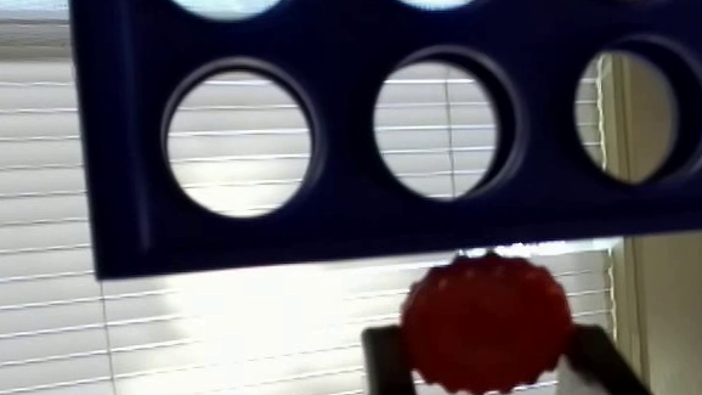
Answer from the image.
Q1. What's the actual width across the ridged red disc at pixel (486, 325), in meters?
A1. 0.030m.

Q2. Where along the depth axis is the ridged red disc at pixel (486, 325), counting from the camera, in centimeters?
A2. 15.5cm.

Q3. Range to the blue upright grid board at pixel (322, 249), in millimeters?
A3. 154mm.

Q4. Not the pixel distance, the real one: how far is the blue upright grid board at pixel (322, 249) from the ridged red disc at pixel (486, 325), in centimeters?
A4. 3.1cm.

